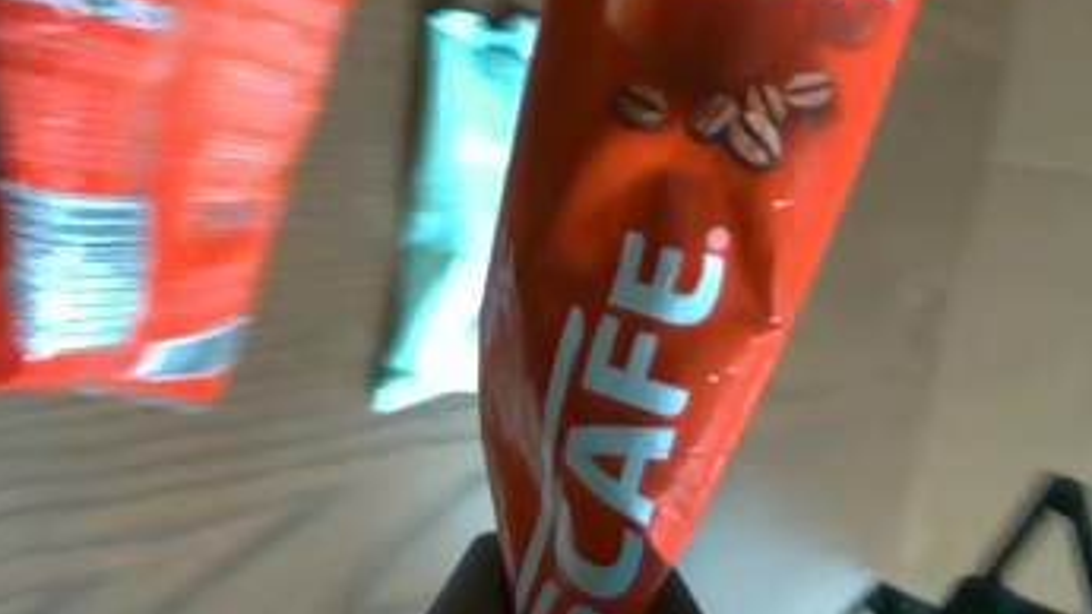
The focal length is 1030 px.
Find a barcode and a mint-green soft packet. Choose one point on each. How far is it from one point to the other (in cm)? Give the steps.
Barcode: at (74, 235), depth ~ 19.3 cm
Mint-green soft packet: at (482, 49), depth ~ 32.2 cm
Gap across the image ~ 8.9 cm
Depth gap = 32.2 - 19.3 = 12.9 cm
Straight-line distance = sqrt(gap across the image**2 + depth gap**2) = sqrt(8.9**2 + 12.9**2) = 15.7 cm
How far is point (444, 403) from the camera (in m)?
0.37
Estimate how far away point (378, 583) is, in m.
0.36
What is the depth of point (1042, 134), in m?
0.85
